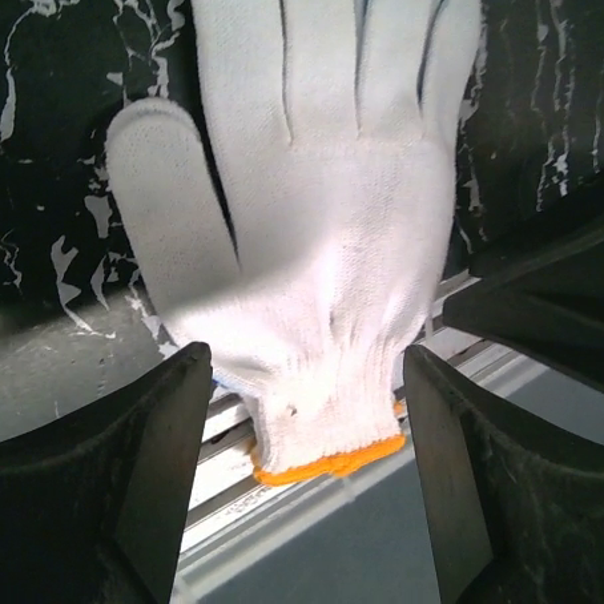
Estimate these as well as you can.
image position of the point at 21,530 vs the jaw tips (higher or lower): Lower.
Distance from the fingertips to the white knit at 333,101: 3.6 in.
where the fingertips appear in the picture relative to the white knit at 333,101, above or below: Below.
